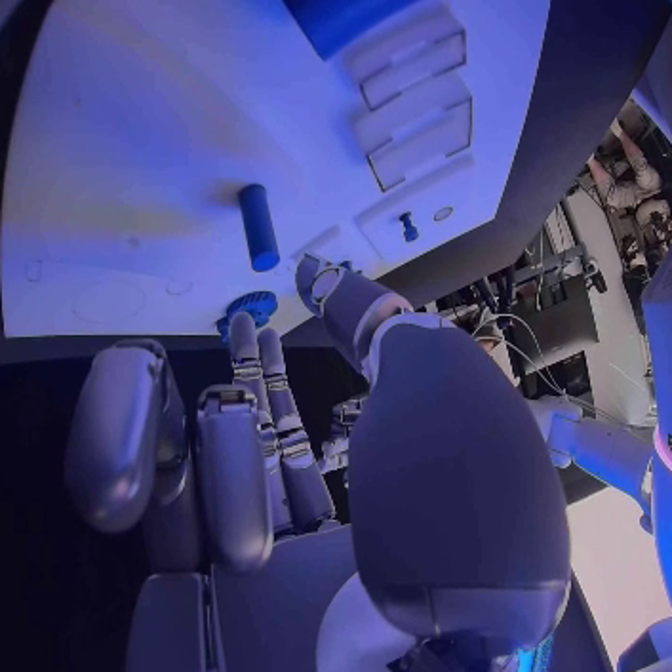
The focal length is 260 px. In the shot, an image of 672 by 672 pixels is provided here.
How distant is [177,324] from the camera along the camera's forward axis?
25.5cm

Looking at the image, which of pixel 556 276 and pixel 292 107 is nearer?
pixel 292 107

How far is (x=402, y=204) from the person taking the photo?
0.696 feet

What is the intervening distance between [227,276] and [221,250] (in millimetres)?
38

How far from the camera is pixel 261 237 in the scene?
0.13 metres

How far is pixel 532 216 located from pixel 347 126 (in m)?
0.40

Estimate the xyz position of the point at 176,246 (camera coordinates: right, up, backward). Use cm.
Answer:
(-11.1, 5.3, -15.7)

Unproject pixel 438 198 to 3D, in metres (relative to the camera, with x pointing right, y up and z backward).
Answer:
(0.095, 0.106, -0.220)

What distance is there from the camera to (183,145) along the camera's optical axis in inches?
3.98

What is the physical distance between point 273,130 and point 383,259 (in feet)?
0.70

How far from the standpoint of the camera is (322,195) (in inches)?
7.12

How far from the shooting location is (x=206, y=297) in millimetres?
237

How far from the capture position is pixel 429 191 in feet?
0.67

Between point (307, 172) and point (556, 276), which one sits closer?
point (307, 172)

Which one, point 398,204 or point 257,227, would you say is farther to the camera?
point 398,204

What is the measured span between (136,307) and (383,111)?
0.752 feet

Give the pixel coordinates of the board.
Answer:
(139,136)

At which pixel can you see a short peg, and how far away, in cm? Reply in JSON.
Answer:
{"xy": [259, 227], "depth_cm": 13.0}

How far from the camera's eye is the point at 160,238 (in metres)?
0.14
